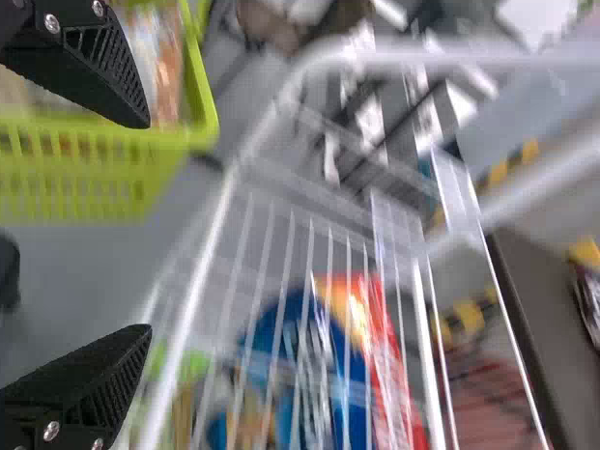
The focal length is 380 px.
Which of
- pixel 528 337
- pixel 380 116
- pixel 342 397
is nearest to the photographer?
pixel 342 397

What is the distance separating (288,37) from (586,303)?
1582 millimetres

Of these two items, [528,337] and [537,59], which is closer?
[537,59]

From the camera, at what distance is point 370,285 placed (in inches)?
16.77

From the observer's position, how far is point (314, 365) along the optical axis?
37.4 centimetres

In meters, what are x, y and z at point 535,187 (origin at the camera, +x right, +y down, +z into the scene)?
(0.225, -0.036, 0.359)

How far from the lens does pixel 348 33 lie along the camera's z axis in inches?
65.46

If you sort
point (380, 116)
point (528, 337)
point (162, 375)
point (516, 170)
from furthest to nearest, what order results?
point (380, 116) → point (516, 170) → point (528, 337) → point (162, 375)

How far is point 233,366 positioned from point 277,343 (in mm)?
97

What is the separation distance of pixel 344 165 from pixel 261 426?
1982 millimetres

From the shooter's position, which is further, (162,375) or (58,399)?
(162,375)

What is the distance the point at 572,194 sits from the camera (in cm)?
141.5

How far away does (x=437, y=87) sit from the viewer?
6.123 feet

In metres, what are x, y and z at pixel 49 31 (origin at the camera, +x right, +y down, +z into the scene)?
(-0.066, -0.051, 0.100)

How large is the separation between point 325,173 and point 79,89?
6.644 feet

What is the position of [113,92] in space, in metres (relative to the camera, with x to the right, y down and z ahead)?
(-0.063, -0.045, 0.129)

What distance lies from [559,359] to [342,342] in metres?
0.783

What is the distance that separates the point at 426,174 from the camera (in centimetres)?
241.5

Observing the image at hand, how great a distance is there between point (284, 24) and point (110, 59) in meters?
1.852

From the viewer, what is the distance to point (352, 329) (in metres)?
0.391

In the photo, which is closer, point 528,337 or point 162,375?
point 162,375

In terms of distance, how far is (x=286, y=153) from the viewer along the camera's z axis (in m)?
2.062

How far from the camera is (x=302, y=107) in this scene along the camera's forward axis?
239.6cm
